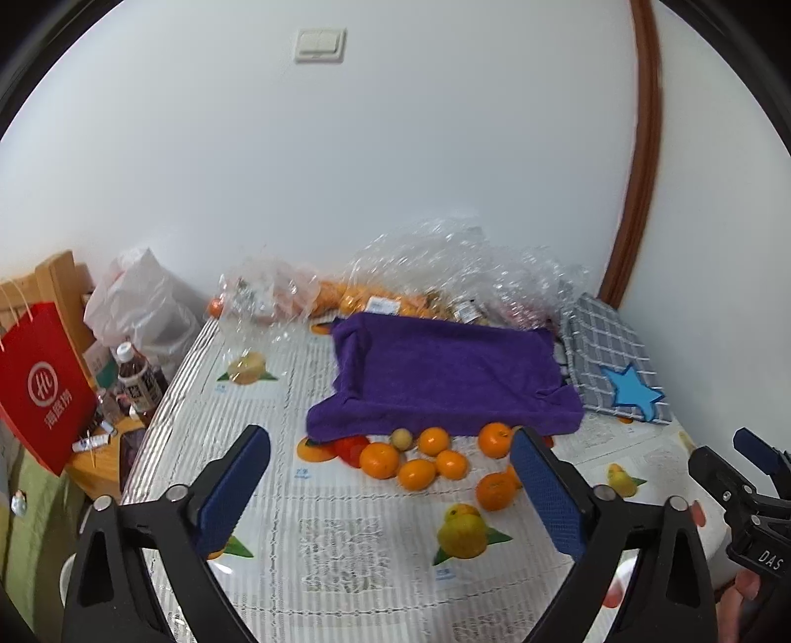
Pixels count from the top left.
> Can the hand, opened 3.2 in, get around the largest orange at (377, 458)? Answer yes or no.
Yes.
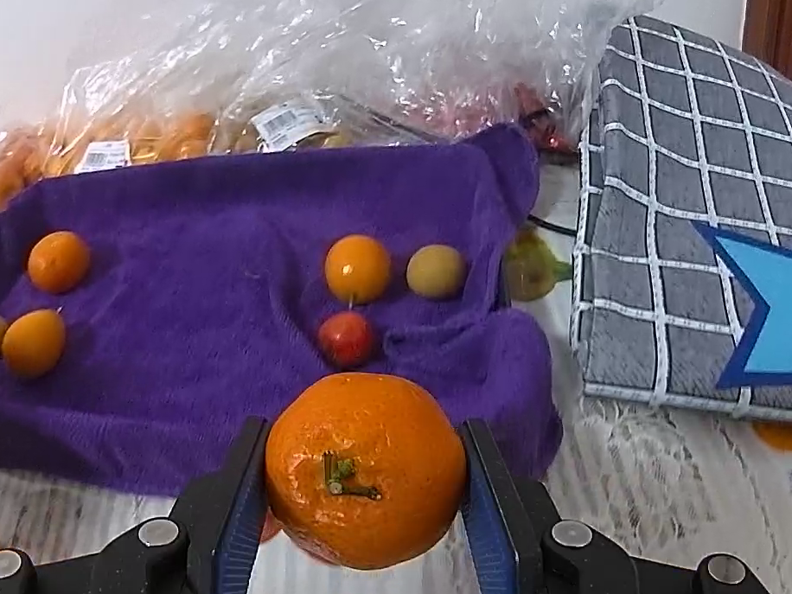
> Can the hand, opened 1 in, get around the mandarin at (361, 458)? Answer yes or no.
No.
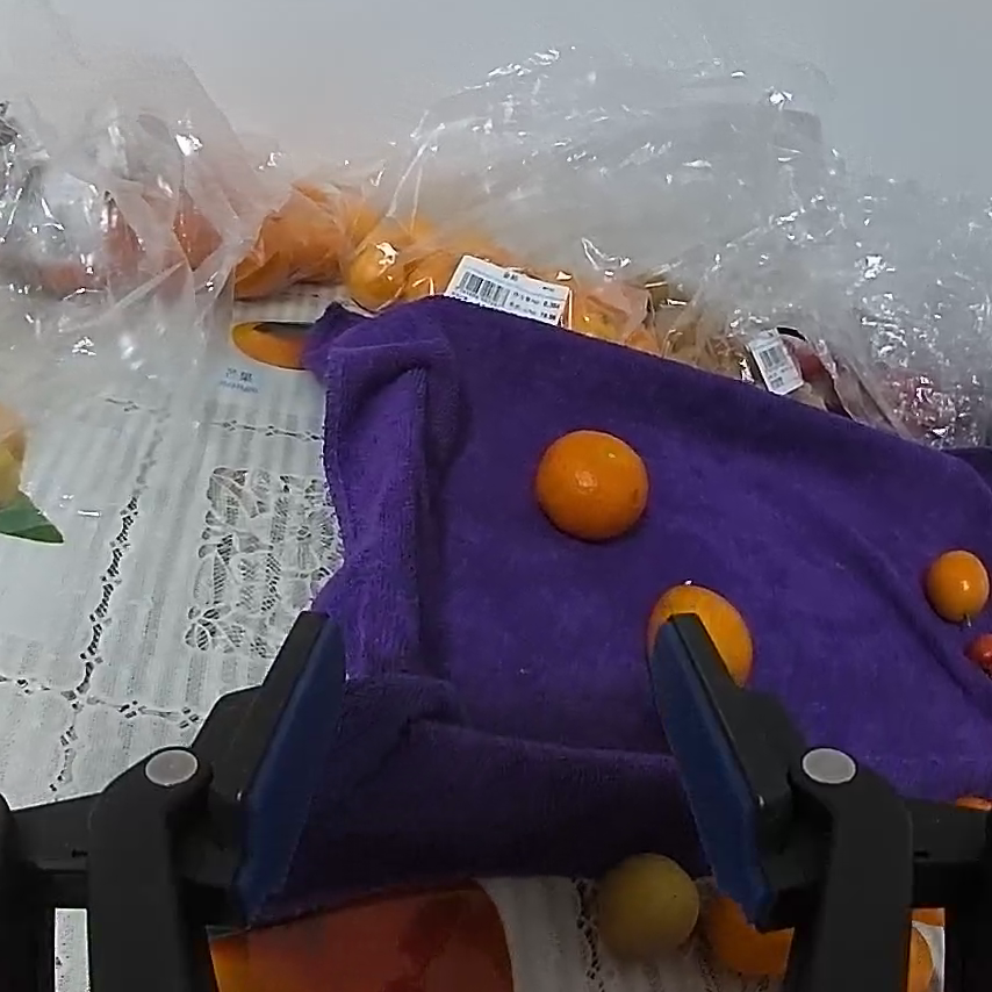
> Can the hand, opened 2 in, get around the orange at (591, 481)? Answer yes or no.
Yes.
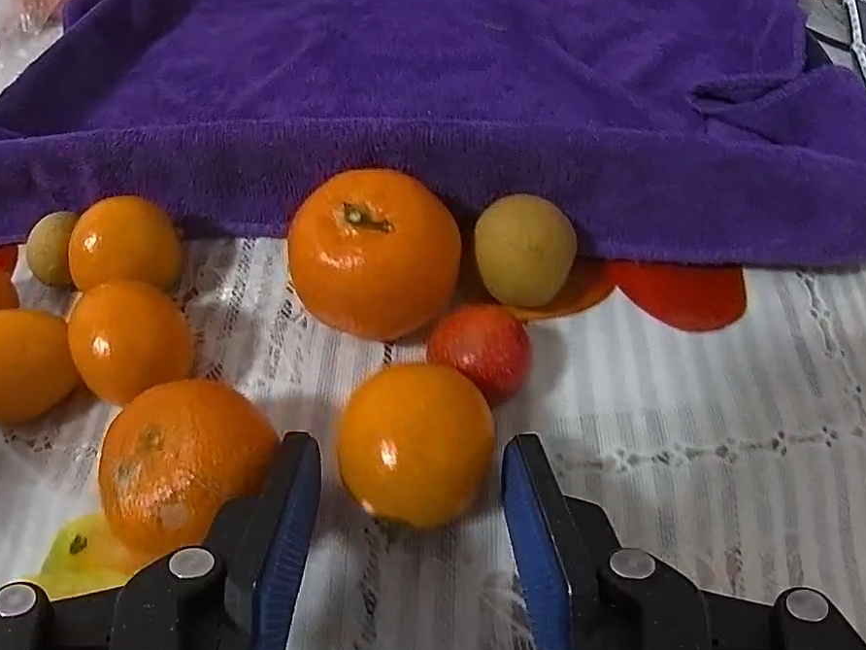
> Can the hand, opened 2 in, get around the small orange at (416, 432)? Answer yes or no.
Yes.
